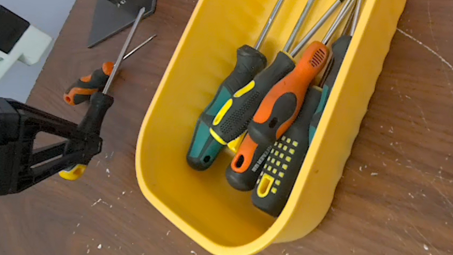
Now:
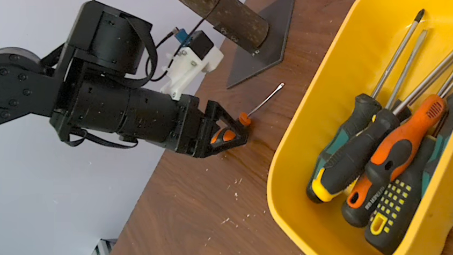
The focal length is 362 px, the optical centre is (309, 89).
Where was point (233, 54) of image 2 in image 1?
[93, 5]
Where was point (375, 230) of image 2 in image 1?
[262, 192]
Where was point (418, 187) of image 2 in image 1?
[306, 141]
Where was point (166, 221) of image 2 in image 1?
[23, 211]
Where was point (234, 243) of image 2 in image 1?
[110, 225]
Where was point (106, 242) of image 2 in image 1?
out of view
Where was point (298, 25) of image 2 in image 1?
out of view
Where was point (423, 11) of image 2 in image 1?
out of view
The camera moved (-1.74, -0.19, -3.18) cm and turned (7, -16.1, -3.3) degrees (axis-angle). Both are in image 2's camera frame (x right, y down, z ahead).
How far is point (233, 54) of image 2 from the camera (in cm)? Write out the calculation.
In image 1: (93, 5)
Lens distortion: small, but non-square pixels can throw off triangulation
Depth by eye ≈ 71.1 cm
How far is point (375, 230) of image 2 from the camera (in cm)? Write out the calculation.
In image 1: (262, 192)
Lens distortion: small, but non-square pixels can throw off triangulation
Depth by eye ≈ 28.1 cm
